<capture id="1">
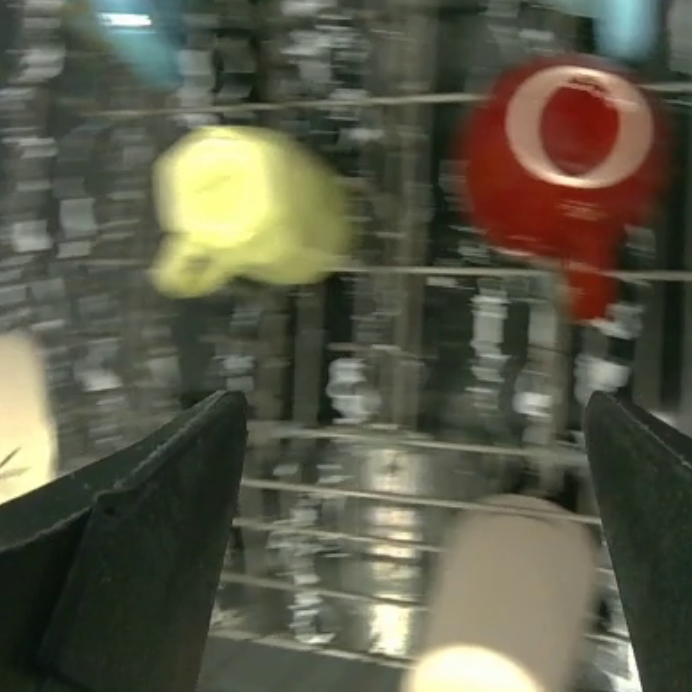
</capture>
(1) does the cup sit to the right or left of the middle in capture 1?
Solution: right
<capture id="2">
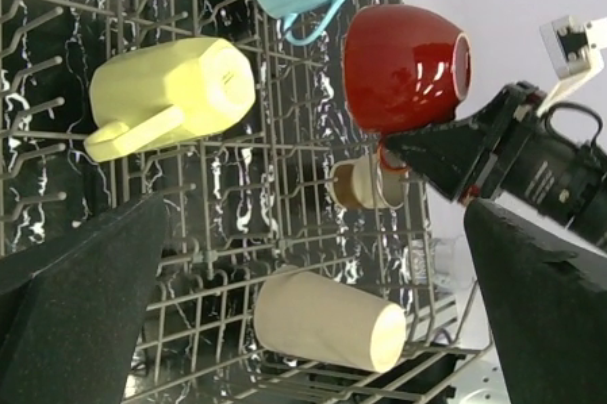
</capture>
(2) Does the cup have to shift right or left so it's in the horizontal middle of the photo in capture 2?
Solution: right
